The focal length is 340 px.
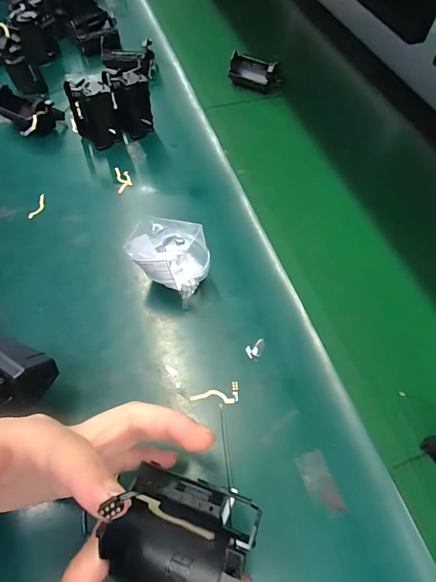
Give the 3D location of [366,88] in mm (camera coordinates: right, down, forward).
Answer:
(249, -338, 573)

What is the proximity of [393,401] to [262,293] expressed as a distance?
15.5cm

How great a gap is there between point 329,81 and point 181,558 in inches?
27.61

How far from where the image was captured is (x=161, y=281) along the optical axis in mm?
307

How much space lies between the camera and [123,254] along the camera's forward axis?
14.20 inches

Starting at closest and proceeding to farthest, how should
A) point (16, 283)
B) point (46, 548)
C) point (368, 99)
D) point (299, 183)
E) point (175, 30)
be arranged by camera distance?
point (46, 548)
point (16, 283)
point (299, 183)
point (368, 99)
point (175, 30)

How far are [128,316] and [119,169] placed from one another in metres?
0.203

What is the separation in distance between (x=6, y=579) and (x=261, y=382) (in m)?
0.229

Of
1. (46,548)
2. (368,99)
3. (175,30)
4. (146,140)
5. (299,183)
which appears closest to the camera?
(46,548)

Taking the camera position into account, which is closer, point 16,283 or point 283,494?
point 283,494

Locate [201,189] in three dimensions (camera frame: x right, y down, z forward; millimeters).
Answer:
(-19, -117, 395)

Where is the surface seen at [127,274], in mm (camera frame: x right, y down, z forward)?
(-93, -17, 350)

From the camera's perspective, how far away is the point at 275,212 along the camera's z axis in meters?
0.402

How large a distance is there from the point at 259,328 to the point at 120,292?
0.464 ft

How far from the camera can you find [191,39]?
0.906 m

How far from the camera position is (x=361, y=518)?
249 mm

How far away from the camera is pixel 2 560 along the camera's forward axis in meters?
0.242

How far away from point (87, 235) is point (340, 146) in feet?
1.653

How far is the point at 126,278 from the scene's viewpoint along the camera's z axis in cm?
34.8

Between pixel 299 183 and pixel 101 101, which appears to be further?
pixel 101 101

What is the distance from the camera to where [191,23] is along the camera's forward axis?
0.884 meters

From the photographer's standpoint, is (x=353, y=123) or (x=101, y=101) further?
(x=353, y=123)

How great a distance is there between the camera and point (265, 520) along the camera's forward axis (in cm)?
25.2
